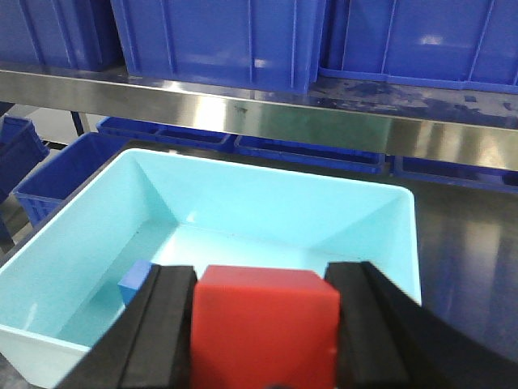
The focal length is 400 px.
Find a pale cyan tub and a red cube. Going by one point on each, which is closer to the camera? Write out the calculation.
Pale cyan tub: at (163, 208), depth ≈ 49.6 cm
Red cube: at (265, 323), depth ≈ 9.3 cm
Depths: 9.3 < 49.6
Closer to the camera: red cube
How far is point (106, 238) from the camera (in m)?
0.431
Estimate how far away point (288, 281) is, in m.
0.099
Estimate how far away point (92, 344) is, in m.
0.365
